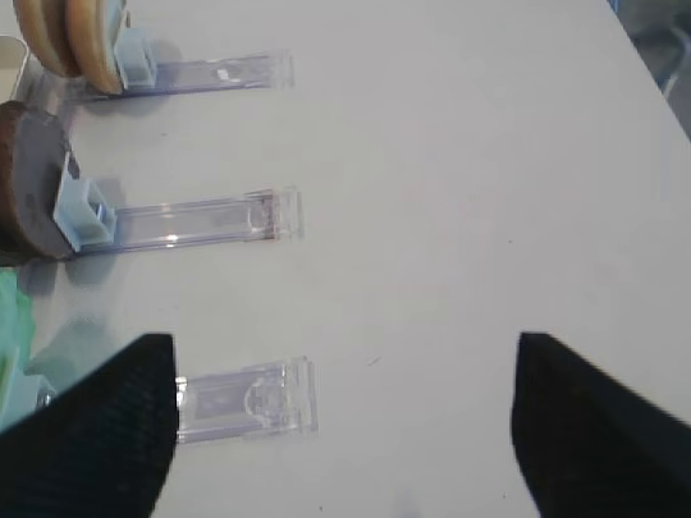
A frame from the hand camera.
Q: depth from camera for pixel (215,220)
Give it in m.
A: 0.397
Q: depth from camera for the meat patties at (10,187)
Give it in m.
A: 0.296
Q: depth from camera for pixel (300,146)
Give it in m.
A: 0.437
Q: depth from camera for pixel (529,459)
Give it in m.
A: 0.114
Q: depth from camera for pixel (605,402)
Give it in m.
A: 0.091
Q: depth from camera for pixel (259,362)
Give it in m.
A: 0.343
